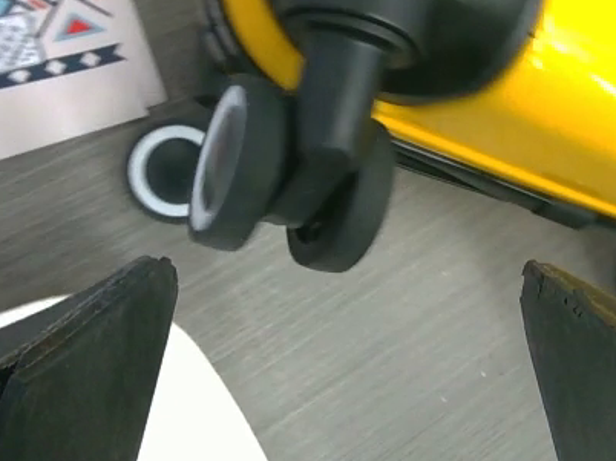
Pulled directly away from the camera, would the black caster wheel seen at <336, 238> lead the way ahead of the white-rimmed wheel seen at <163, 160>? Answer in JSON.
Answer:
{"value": "no"}
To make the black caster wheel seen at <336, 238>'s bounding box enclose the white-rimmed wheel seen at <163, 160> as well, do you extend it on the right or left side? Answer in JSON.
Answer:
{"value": "left"}
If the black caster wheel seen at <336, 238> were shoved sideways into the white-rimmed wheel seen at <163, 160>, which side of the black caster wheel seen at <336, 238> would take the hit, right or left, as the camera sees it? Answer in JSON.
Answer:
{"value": "left"}
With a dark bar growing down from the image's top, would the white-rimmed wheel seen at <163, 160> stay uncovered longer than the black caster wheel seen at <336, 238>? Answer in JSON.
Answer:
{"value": "no"}
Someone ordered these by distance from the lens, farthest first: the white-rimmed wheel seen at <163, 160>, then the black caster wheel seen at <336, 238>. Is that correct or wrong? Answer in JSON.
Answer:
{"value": "correct"}
